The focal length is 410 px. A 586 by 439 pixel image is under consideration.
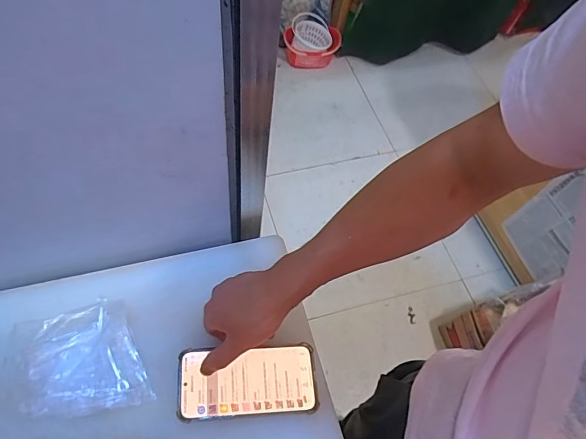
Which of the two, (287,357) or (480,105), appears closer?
(287,357)

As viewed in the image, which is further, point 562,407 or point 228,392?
point 228,392

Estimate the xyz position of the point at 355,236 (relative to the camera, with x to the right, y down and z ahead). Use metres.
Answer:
(0.061, 0.017, 0.413)

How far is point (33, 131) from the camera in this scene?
0.330 metres

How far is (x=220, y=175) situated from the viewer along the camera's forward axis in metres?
0.451

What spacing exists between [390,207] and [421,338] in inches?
43.63

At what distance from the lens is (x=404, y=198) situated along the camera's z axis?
0.403 meters

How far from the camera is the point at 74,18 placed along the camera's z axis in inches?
10.25

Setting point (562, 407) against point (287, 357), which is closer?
point (562, 407)

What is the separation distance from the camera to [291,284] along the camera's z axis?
0.421 meters

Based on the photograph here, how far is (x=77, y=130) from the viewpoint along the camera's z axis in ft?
1.117

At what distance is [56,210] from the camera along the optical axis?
1.394 feet

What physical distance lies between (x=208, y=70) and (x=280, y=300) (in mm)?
229

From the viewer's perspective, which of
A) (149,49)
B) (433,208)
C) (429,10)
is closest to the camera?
(149,49)

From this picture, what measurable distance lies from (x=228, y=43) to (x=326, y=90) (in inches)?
60.43

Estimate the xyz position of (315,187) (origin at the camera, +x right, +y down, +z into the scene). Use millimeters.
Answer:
(85, -122, 1606)

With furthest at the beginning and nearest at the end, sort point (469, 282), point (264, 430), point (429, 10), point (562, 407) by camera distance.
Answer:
point (429, 10) > point (469, 282) > point (264, 430) > point (562, 407)

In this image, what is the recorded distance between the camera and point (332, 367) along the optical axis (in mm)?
1327

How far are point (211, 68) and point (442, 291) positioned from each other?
50.62 inches

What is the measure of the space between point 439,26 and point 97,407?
2.041m

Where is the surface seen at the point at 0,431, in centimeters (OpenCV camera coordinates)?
(-31.5, 22.9, 42.5)

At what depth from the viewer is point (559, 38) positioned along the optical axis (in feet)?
0.959

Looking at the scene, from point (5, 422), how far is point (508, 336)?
51.2 centimetres
